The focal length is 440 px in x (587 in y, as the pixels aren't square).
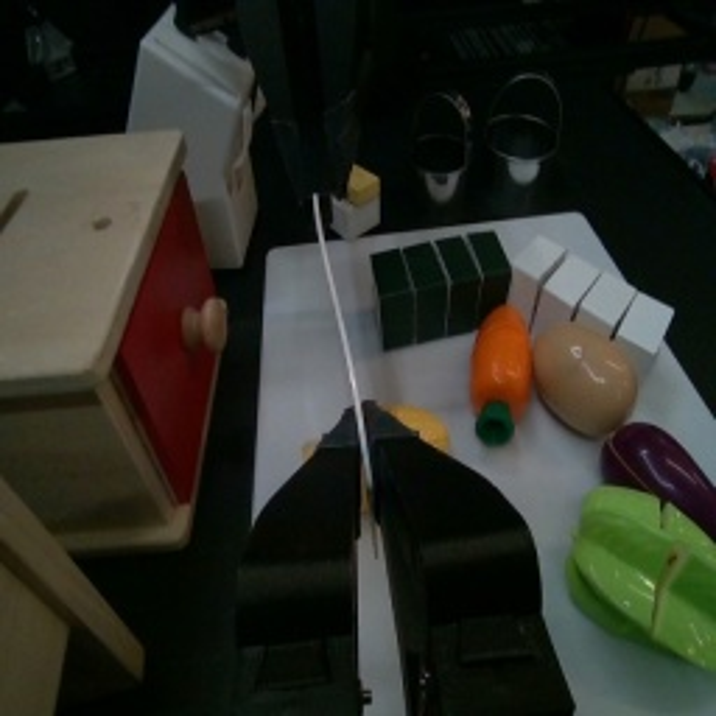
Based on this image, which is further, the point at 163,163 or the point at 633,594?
the point at 163,163

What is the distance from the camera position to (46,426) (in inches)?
7.39

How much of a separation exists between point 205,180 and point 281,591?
1.008ft

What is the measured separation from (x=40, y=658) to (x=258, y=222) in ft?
1.007

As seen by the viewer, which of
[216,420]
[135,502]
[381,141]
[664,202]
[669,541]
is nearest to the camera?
[669,541]

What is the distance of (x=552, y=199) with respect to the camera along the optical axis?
36.3cm

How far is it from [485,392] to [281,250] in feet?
0.682

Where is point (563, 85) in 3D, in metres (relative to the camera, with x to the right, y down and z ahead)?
(0.232, -0.233, 0.489)

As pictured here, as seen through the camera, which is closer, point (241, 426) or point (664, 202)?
point (241, 426)

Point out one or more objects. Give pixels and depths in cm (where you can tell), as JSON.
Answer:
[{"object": "wooden box", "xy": [99, 309], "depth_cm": 19.1}, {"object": "cleaver", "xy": [342, 337]}, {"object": "white mat", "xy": [423, 378], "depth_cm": 27.7}]

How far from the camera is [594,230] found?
1.113 feet

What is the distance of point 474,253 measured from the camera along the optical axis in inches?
10.50

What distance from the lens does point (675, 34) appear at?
0.501 m

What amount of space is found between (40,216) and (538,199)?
1.146 feet

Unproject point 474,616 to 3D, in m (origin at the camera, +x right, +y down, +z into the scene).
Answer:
(0.019, 0.031, 0.071)

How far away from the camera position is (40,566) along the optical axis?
0.147m

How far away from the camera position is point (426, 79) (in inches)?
20.08

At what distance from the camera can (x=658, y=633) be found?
0.164 meters
